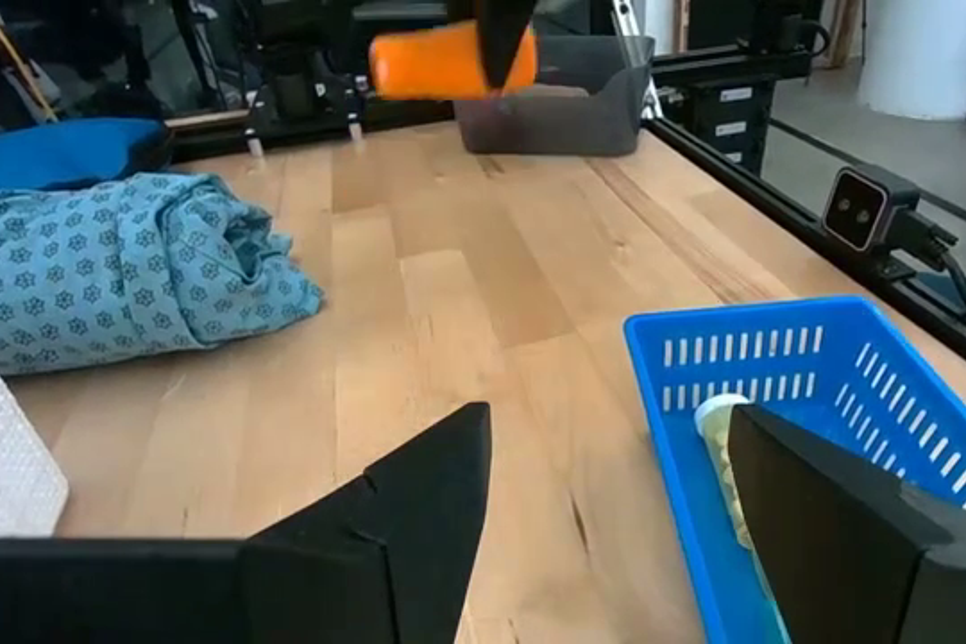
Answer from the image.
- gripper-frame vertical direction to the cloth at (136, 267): Down
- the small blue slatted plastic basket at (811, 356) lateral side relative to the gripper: Right
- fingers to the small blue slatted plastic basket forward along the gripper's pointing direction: 6.8 in
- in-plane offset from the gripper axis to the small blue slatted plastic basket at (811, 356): Right by 4.7 in; down by 2.3 in
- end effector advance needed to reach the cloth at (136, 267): 8.9 in
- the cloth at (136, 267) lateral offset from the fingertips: Left by 9.9 in
